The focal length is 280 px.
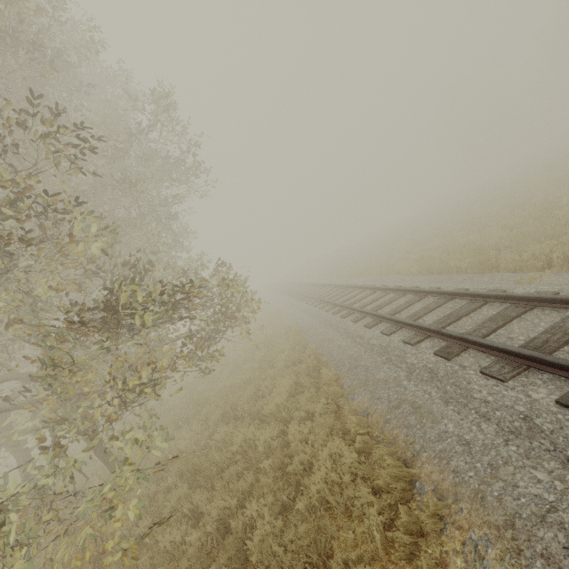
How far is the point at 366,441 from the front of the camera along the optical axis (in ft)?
15.1

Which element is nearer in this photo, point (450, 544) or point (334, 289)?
point (450, 544)

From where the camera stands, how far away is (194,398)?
10.4 meters

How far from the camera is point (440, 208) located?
33469mm

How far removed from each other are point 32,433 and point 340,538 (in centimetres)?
589

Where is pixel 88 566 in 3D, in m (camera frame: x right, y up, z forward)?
(-2.58, -3.72, 3.75)

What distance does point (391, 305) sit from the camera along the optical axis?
30.2 ft

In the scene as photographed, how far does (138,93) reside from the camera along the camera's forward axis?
1374cm

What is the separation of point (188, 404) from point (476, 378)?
30.1 ft

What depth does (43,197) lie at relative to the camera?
12.4 feet

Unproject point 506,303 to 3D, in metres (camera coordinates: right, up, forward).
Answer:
(4.58, -0.39, 5.87)

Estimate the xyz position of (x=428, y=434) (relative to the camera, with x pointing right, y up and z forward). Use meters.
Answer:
(1.99, -2.07, 3.94)

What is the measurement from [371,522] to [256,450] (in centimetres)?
306

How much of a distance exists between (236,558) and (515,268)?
960 centimetres

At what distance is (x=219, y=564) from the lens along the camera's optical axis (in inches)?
161

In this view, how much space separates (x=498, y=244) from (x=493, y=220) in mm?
5474

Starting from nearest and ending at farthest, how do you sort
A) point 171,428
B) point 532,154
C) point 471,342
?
point 471,342 → point 171,428 → point 532,154

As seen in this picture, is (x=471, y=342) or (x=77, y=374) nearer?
(x=77, y=374)

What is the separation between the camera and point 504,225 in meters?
12.8

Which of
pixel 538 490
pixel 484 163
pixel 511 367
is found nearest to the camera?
pixel 538 490

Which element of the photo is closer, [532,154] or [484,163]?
[532,154]

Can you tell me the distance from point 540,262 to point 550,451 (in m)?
6.14
